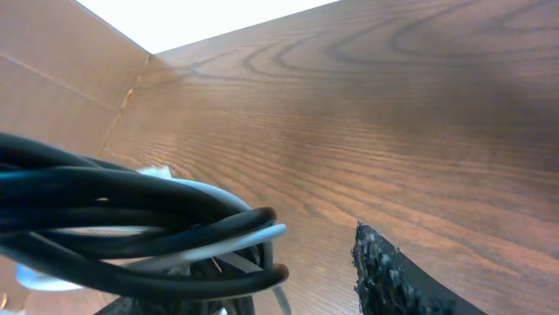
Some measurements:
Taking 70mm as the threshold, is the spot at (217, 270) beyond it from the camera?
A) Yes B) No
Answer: A)
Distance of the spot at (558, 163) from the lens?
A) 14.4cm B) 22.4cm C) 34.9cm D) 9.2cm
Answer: B)
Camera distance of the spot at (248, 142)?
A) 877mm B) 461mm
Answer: B)
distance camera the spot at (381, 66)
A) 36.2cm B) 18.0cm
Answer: A)
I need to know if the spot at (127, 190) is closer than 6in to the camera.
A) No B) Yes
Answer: B)
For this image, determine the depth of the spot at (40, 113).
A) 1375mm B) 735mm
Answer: B)
